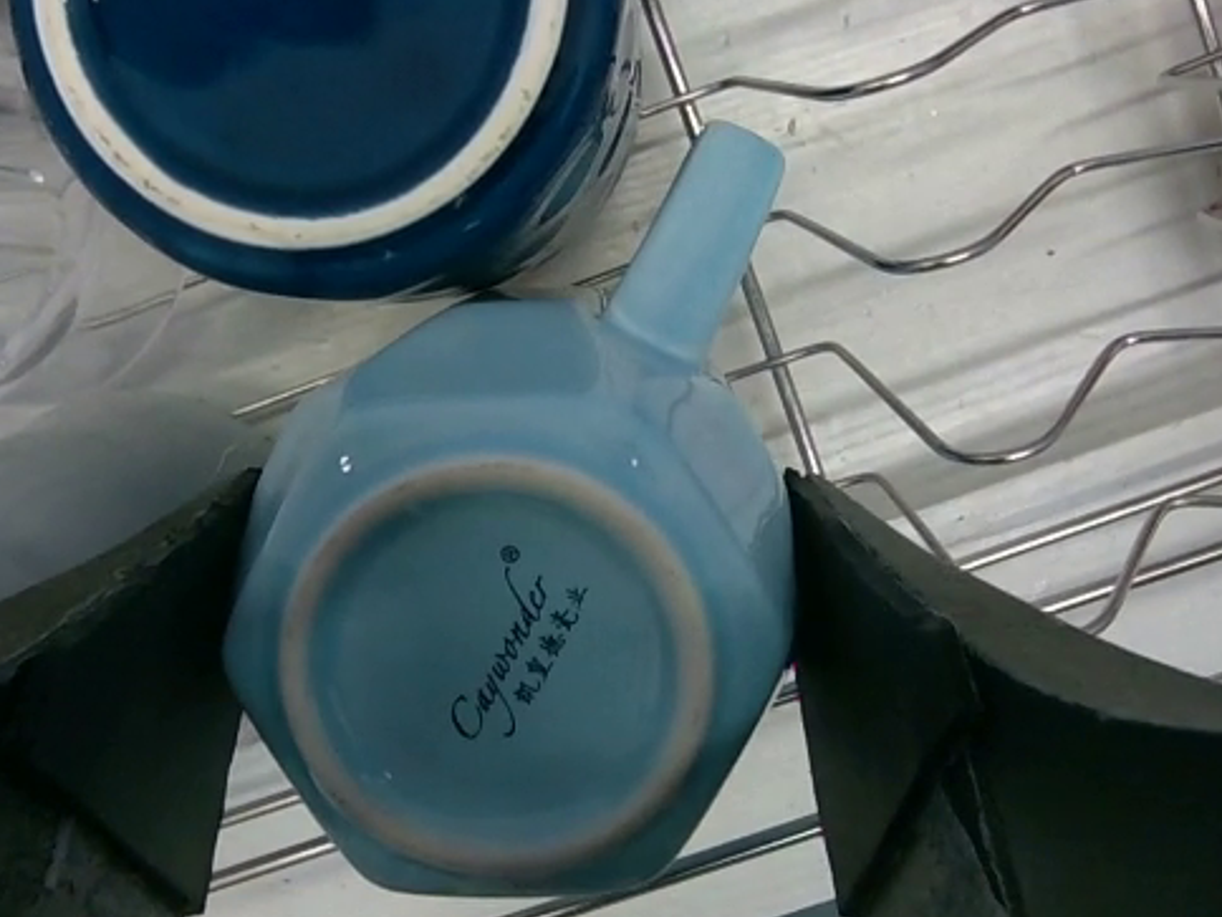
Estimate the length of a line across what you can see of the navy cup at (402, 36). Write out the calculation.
True size ≈ 7.9 cm
Endpoints: (16, 36), (622, 36)
Apparent size = 622 - 16 = 606 px
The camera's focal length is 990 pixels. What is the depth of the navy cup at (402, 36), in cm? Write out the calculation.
Distance from the camera = focal length × true size / apparent size = 990 × 7.9 / 606 = 12.9 cm
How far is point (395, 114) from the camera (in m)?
0.125
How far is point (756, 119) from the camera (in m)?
0.232
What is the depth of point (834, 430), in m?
0.239
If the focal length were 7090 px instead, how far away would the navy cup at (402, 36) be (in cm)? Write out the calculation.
Distance from the camera = focal length × true size / apparent size = 7090 × 7.9 / 606 = 92.4 cm
